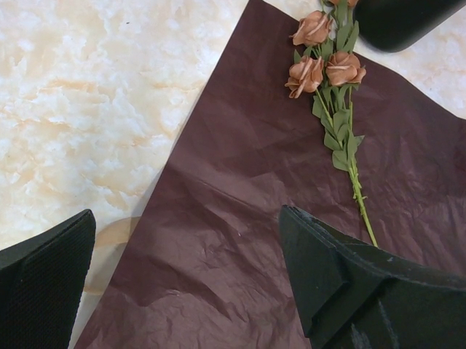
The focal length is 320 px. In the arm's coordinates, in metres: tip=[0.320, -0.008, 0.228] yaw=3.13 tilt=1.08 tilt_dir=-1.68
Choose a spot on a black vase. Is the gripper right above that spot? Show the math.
Black vase: at (397, 21)
Spot straight below the gripper: (157, 228)
Offset right in the picture ~ 0.289 m
Offset up in the picture ~ 0.258 m
Picture right, in the arm's axes = (cos(yaw), sin(yaw)) = (cos(3.13), sin(3.13)) = (-1.000, 0.012)
Picture up, in the arm's axes = (-sin(yaw), cos(yaw)) = (-0.012, -1.000)
Move = offset right * picture right + offset up * picture up = 0.289 * (-1.000, 0.012) + 0.258 * (-0.012, -1.000) = (-0.292, -0.255) m
Goal = tip + move = (0.320, -0.008) + (-0.292, -0.255) = (0.028, -0.263) m
Distance to move = sqrt((-0.292)**2 + (-0.255)**2) = 0.388 m
Lined up (within 0.02 m)? 0.388 >= 0.02, so no
